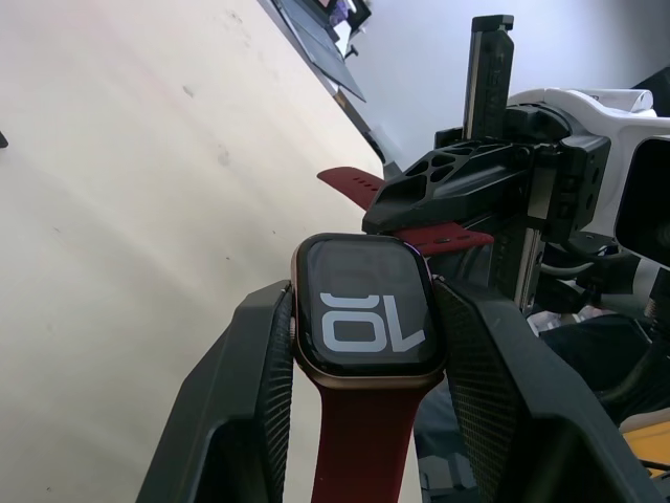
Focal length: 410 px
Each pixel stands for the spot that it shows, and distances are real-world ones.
Prompt: Give me the direct distance from the spot at [385, 285] to the spot at [30, 38]. Round it. Spell it out.
Response: nineteen centimetres

Prompt: Can you measure the spot at [317, 145] to the spot at [188, 113]? Round it. Spell it out.
Response: twenty centimetres

Prompt: the depth at the spot at [30, 38]? Round it. Spell it out.
Response: eighteen centimetres

Prompt: So how far away from us is the spot at [159, 177] in this picture? Round it. Spell it out.
Response: twenty centimetres

Prompt: Which is the more distant of the spot at [169, 53] and the spot at [385, 285]?
Response: the spot at [169, 53]

Prompt: Estimate the camera's range to the spot at [188, 113]. Round it. Spell it out.
Response: twenty-five centimetres

Prompt: So how far is the spot at [169, 53] from the spot at [159, 177]? Round it. Spell it out.
Response: twelve centimetres

Prompt: How far into the scene is the spot at [317, 145], counting from the camera? Round it. Spell it out.
Response: forty-four centimetres

